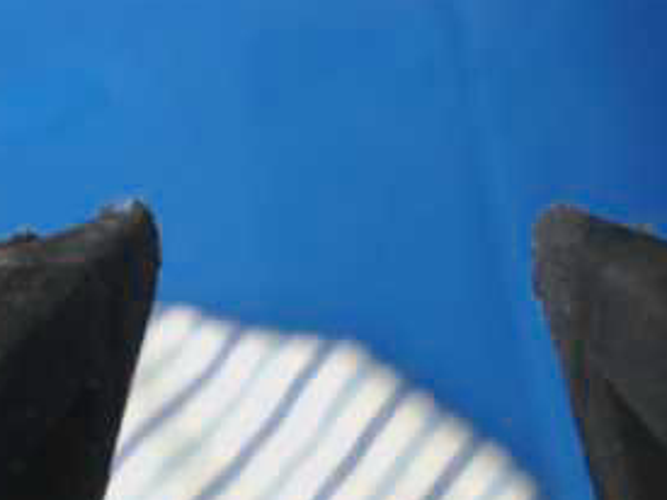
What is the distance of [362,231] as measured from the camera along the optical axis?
53.9 centimetres

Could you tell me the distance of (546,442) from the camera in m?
0.512

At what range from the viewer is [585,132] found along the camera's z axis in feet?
1.878

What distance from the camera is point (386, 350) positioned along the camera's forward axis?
0.517m

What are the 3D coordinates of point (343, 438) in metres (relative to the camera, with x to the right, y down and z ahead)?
(0.003, 0.058, 0.488)

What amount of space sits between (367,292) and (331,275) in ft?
0.044

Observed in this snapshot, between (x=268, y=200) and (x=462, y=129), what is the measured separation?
0.078 meters

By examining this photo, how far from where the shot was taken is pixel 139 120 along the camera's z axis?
0.547 metres

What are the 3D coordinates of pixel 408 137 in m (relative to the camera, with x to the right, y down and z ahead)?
(0.027, -0.040, 0.560)

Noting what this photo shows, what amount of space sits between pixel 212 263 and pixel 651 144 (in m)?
0.169

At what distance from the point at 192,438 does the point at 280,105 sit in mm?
137

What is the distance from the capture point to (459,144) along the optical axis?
56.2 cm

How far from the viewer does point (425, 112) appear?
0.566m

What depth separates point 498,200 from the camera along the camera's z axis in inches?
21.77

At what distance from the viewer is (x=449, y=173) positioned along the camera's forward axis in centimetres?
55.6

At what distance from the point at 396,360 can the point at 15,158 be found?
14.5cm

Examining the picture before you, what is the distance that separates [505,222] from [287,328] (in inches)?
3.50

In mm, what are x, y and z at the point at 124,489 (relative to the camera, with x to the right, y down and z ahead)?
(-61, 70, 464)
